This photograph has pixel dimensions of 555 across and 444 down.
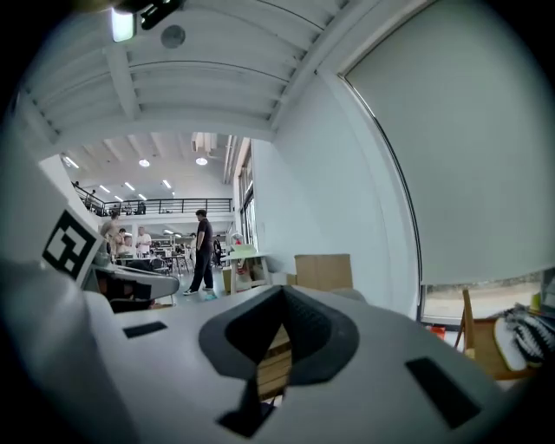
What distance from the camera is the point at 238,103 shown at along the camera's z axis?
129.9cm

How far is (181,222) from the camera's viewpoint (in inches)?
212.04

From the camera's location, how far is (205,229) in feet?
8.014

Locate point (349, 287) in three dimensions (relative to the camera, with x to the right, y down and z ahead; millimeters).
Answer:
(454, 425, 766)

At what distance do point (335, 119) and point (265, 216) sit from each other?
1.652 metres

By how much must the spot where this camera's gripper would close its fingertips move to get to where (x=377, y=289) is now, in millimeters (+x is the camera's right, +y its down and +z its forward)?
(551, 320, 495)

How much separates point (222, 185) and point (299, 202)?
5.982 meters

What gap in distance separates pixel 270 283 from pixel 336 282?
0.799 meters

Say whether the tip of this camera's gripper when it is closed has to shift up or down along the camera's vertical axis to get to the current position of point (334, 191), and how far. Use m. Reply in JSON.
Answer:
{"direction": "up", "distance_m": 0.284}

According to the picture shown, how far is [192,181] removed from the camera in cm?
552.8

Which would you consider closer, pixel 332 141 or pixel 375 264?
pixel 375 264

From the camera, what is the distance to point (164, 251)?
15.098 ft

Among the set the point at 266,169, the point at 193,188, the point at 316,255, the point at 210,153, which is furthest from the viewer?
the point at 193,188

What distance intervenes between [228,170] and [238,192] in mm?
1285

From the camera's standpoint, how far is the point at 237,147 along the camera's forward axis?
15.092 feet

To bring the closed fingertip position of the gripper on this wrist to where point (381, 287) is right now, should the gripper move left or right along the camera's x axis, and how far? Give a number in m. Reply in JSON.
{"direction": "right", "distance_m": 0.560}

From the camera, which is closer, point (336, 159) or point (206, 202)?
point (336, 159)

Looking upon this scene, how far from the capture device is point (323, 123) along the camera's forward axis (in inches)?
35.90

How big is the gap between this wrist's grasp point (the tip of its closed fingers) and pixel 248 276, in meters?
1.763

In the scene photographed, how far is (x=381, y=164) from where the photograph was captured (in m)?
0.553

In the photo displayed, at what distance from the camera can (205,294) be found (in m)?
2.105

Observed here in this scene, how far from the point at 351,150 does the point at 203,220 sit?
2.771 meters

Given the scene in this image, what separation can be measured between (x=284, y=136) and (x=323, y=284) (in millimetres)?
1681

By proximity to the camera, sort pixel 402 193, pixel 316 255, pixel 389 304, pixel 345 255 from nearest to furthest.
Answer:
pixel 389 304 → pixel 402 193 → pixel 345 255 → pixel 316 255

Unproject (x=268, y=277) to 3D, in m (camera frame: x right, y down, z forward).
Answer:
(-0.146, 0.603, 1.412)

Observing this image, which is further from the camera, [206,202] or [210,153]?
[206,202]

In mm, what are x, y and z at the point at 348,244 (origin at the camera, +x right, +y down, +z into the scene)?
(438, 142, 805)
